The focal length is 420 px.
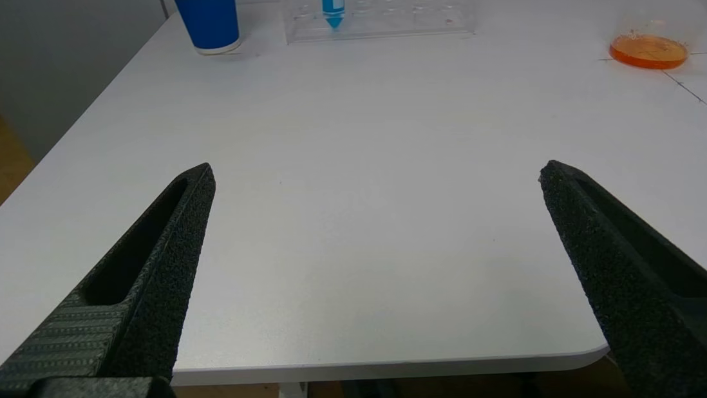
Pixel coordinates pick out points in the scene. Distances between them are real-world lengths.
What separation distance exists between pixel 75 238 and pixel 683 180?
1.452 ft

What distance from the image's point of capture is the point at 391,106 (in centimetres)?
39.7

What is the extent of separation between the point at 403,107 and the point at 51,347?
36.1 cm

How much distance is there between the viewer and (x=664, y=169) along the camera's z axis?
1.020 ft

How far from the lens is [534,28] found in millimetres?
515

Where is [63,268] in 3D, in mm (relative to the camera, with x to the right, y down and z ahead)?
(-195, 46, 277)

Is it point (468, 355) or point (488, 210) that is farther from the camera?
point (488, 210)

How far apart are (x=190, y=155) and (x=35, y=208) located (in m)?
0.12

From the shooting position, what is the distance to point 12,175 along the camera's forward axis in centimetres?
164.6

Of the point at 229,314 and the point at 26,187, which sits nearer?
the point at 229,314

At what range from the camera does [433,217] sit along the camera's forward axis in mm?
290

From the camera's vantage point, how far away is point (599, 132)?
1.141 ft

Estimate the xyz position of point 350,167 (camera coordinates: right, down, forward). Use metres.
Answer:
(-0.002, -0.025, 0.334)

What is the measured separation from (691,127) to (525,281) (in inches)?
9.19

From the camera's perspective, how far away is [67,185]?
34.0 cm

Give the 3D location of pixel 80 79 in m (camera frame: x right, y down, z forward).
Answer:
(-0.549, -0.241, 0.819)

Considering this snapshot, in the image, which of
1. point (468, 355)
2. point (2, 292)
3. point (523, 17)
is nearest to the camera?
point (468, 355)

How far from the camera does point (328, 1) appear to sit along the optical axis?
1.678 feet

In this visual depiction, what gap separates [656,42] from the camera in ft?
1.37

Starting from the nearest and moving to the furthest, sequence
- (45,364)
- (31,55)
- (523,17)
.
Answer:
(45,364)
(523,17)
(31,55)

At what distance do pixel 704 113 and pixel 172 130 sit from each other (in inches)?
18.82

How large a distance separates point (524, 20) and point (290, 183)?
1.336 ft
